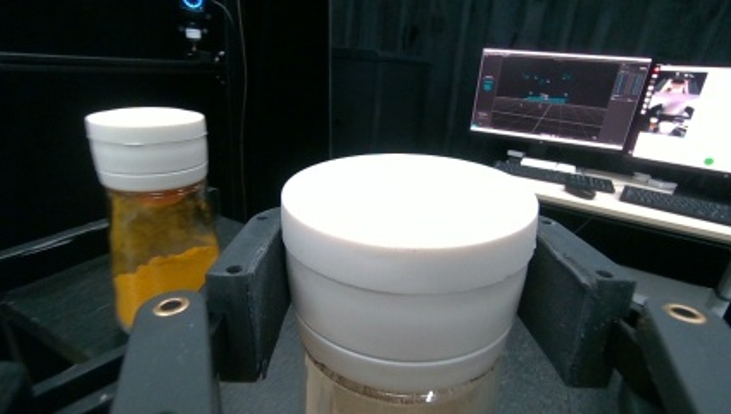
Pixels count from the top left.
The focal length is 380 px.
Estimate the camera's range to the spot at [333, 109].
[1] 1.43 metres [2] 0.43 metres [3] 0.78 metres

1

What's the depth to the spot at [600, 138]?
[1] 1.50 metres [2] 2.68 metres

1

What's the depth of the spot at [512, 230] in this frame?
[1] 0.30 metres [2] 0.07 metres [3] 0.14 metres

2

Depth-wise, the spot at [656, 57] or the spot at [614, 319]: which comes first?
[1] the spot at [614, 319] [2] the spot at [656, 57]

1

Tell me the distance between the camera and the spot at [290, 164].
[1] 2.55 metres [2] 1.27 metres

2

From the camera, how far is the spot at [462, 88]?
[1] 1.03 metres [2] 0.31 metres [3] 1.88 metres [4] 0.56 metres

3

